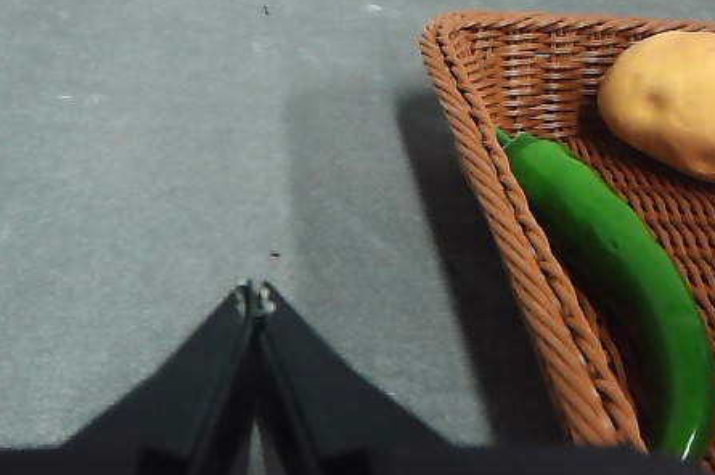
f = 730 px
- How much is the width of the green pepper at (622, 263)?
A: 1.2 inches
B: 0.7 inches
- A
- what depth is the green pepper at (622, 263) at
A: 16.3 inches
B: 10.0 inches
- B
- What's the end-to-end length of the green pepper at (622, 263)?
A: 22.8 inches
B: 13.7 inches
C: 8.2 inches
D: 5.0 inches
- D
